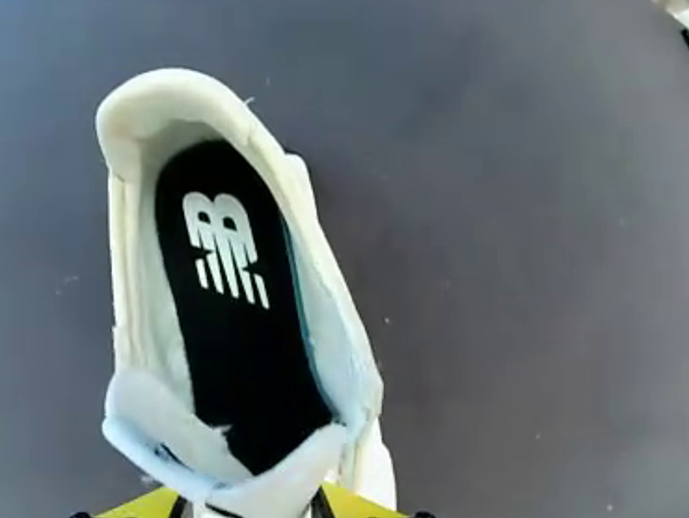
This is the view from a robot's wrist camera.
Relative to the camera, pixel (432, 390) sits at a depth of 21.9 cm.
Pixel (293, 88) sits 23.2 cm from the camera.
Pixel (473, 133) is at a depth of 24.4 cm.
